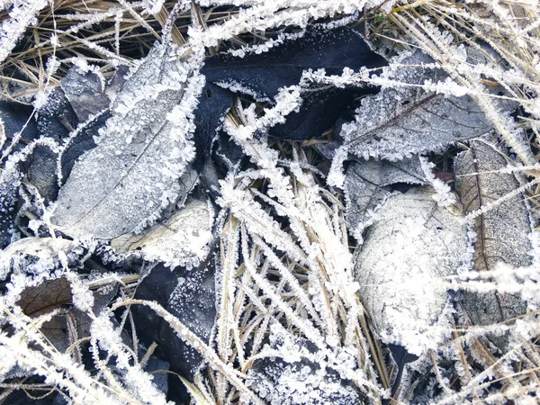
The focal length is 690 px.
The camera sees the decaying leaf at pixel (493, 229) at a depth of 26.9 cm.
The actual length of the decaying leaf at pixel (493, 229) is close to 8.0 cm.
